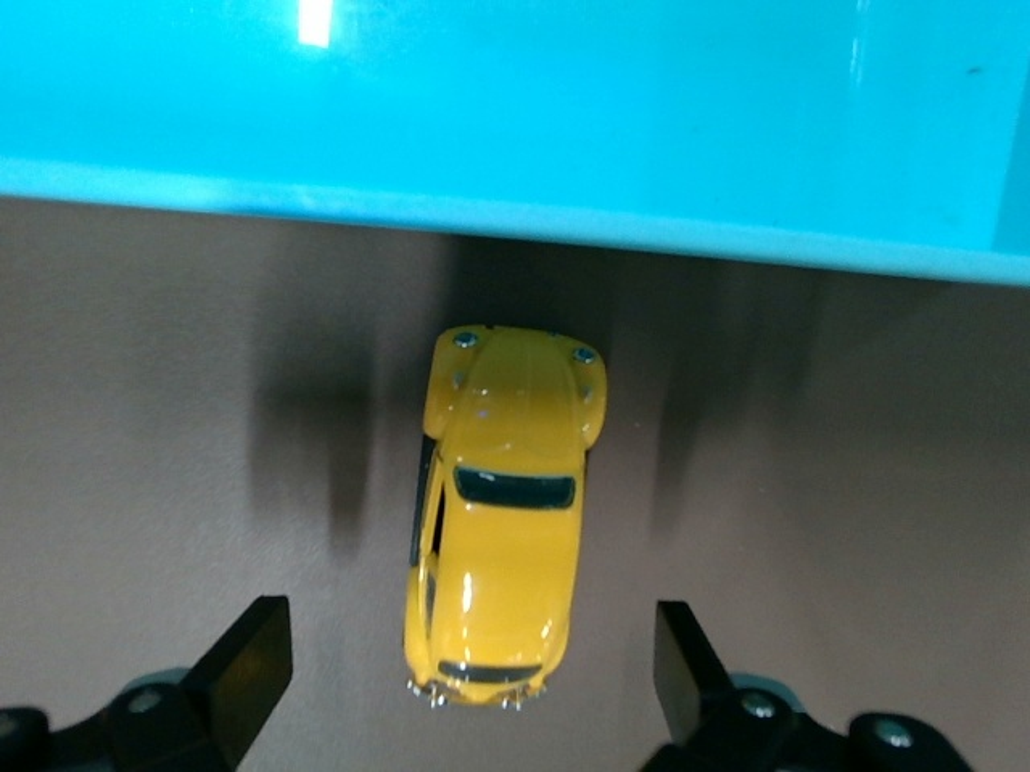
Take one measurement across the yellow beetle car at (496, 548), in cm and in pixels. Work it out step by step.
Physical span: about 9.6 cm
Edge pixels: (475, 705), (526, 329)
Apparent span = sqrt((526 - 475)^2 + (705 - 329)^2) = 379 px
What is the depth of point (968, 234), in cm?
19.4
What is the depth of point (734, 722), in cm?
10.0
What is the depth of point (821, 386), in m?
0.194
